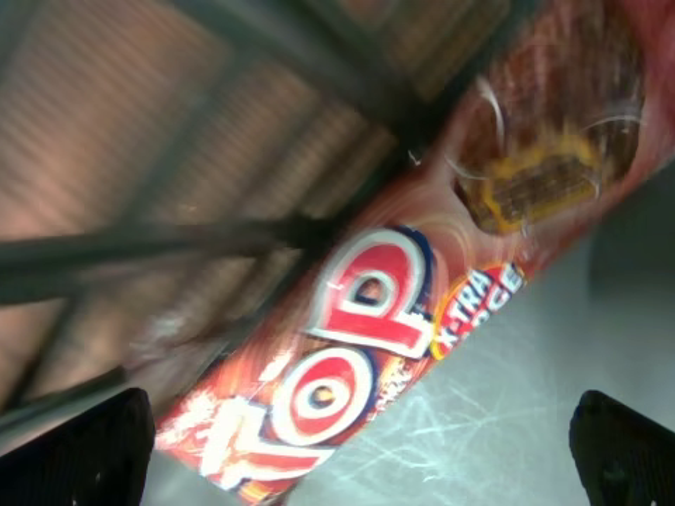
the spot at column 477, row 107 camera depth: 0.10 m
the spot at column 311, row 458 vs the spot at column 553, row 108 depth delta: 0.03 m
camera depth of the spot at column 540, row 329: 0.12 m
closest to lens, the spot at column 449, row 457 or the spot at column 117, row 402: the spot at column 117, row 402
